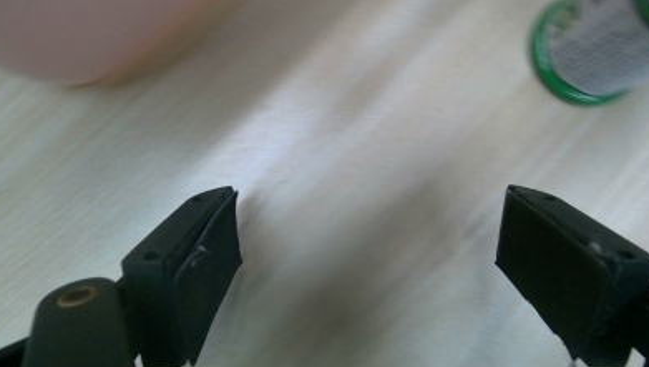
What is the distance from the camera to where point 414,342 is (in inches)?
4.55

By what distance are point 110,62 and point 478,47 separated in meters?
0.12

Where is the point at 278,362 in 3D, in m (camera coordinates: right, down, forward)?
(-0.015, 0.056, 0.113)

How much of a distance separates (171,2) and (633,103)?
16.4cm

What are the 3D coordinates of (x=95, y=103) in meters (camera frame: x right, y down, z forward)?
(-0.072, -0.025, 0.114)

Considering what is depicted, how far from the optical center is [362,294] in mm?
116

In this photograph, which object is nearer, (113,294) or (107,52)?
(113,294)

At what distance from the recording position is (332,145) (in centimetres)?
11.8

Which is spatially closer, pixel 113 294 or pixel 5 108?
pixel 113 294

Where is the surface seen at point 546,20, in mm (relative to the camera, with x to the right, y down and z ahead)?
(78, -57, 123)

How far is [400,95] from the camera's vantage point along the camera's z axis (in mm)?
121

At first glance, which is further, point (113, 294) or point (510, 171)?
point (510, 171)

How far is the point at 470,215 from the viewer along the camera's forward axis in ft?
0.39

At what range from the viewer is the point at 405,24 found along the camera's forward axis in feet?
0.40

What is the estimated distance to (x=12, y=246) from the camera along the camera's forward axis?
4.33 inches

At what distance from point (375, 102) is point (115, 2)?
0.09 m

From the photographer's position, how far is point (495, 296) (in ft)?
0.39

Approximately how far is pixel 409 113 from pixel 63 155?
110mm

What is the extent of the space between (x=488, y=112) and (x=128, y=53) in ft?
0.39

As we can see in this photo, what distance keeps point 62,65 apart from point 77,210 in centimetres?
4.6

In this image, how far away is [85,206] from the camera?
0.11m
